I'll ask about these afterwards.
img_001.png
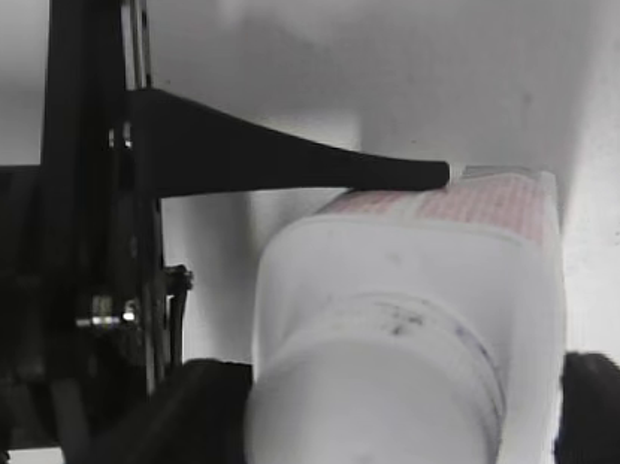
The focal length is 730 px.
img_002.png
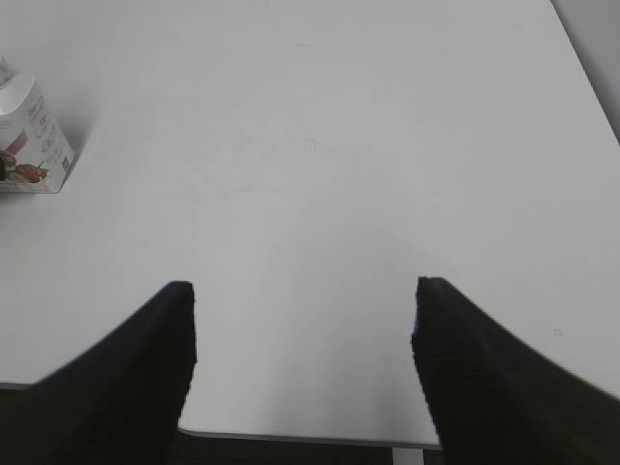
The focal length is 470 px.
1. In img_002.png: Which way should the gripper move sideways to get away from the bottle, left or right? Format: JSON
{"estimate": "right"}
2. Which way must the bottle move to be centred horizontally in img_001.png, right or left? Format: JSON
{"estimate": "left"}
